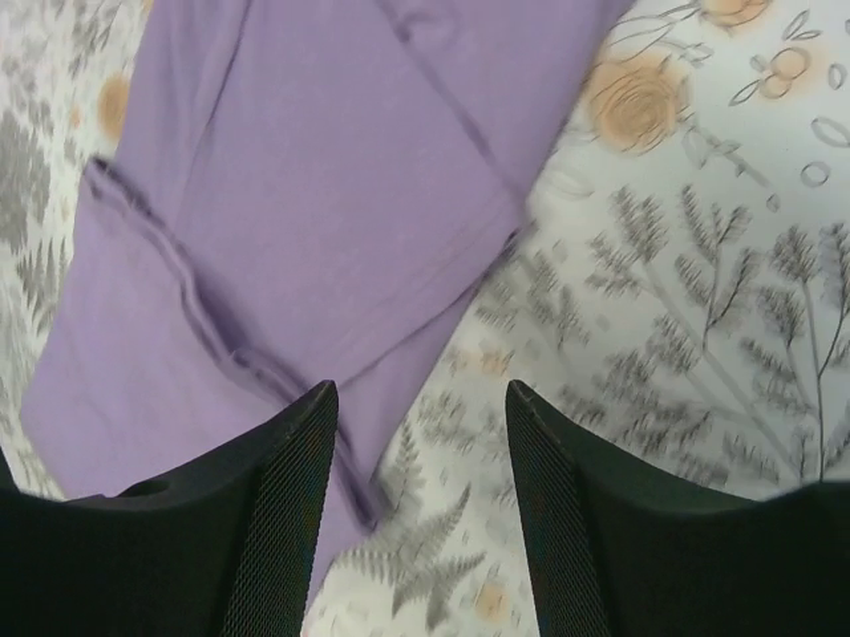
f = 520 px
The remaining forward travel before the fingers are even with the purple cloth at (328,159) is 12.8 centimeters.
Relative to the end effector, the purple cloth at (328,159) falls on the left.
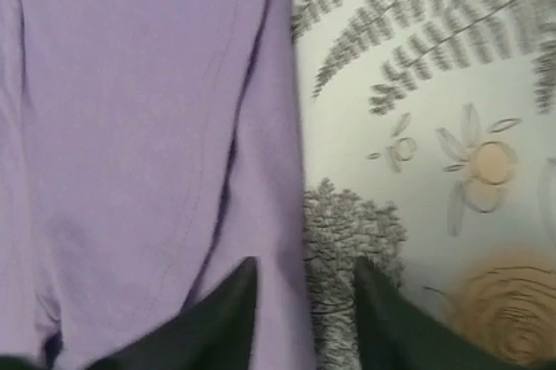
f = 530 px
The remaining forward travel before the fingers are even with the purple cloth at (123,2) is 12.5 centimeters.
Relative to the end effector, the purple cloth at (123,2) falls on the left.
